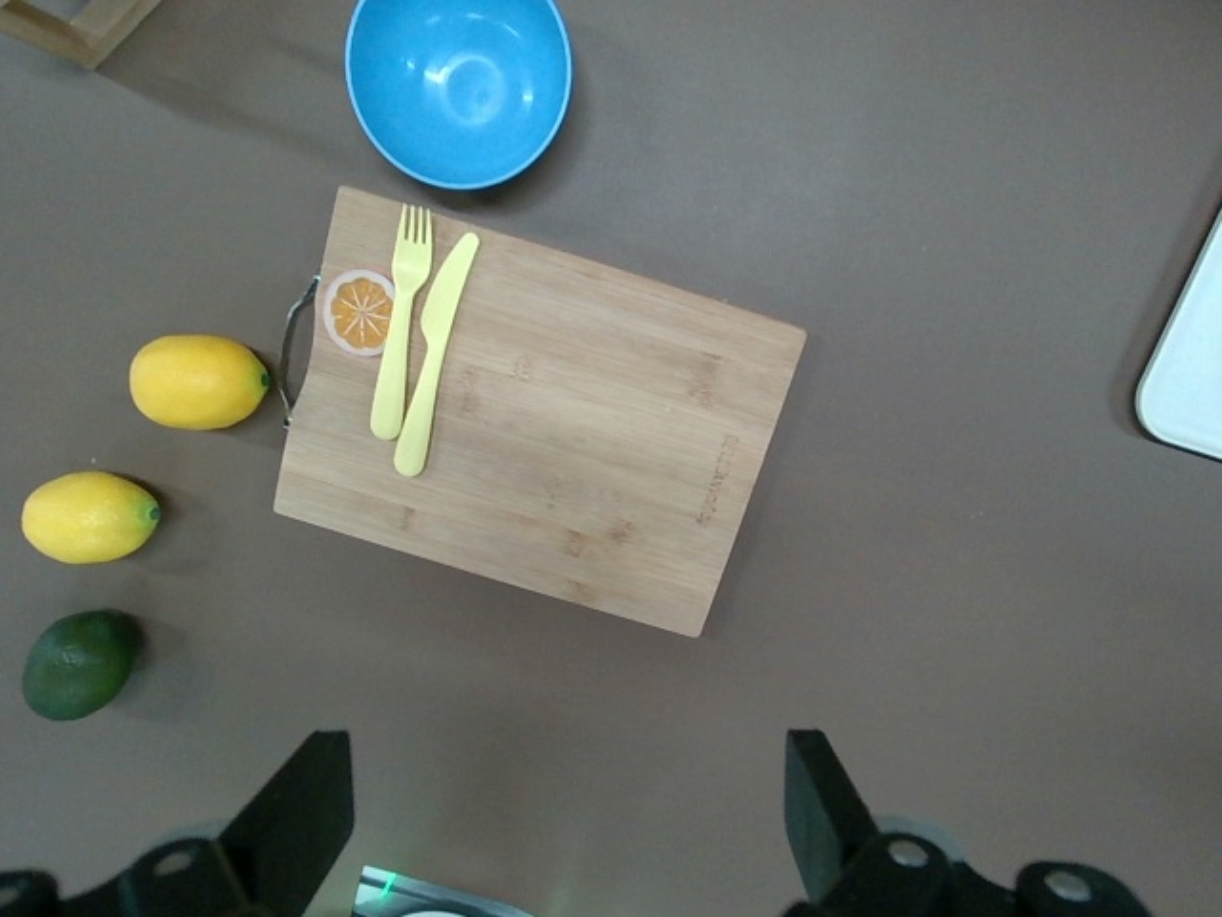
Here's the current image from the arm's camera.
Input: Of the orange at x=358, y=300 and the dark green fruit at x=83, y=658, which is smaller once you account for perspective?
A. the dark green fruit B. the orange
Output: B. the orange
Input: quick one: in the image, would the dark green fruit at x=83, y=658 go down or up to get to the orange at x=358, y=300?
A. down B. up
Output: B. up
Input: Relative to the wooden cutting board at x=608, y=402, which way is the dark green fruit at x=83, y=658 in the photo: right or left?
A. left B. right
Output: A. left
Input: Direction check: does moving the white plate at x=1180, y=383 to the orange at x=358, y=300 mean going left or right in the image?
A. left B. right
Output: A. left
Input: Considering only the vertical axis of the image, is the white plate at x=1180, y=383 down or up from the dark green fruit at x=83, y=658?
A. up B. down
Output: A. up
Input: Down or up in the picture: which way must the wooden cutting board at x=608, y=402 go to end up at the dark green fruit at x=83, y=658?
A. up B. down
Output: B. down
